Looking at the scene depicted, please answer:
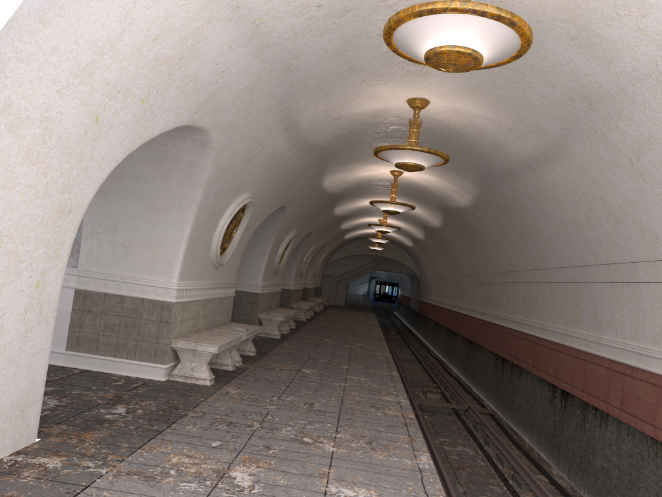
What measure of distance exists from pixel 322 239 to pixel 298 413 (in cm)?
1523

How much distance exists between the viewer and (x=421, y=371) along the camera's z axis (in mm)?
18980

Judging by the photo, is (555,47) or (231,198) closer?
(555,47)

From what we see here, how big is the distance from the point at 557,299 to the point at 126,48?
313 inches

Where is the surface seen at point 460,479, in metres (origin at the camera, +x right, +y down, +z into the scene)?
(1.91, 3.39, 8.43)

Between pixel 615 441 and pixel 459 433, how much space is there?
14.1 ft

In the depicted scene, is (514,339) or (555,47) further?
(514,339)

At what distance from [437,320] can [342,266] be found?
9.74 m

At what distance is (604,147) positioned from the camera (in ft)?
20.0

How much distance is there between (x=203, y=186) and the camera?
686 centimetres

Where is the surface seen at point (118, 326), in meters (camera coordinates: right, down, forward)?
(-2.65, 0.97, 7.17)

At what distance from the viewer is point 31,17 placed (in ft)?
9.81

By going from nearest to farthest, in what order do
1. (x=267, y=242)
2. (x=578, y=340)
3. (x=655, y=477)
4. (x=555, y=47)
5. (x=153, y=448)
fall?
(x=153, y=448)
(x=555, y=47)
(x=655, y=477)
(x=578, y=340)
(x=267, y=242)

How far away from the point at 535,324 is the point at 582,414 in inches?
99.9

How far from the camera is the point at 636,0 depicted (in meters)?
4.05

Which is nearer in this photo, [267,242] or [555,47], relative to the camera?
[555,47]

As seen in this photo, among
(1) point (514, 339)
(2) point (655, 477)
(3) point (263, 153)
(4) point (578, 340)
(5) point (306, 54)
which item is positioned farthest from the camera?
(1) point (514, 339)

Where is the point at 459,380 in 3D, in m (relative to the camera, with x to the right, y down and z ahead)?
(3.92, 4.00, 17.43)

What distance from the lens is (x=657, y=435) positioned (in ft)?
19.9

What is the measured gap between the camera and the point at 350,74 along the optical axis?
6.52m

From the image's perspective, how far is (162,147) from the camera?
254 inches

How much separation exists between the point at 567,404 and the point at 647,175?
4494 mm

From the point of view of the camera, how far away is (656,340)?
6.30 m
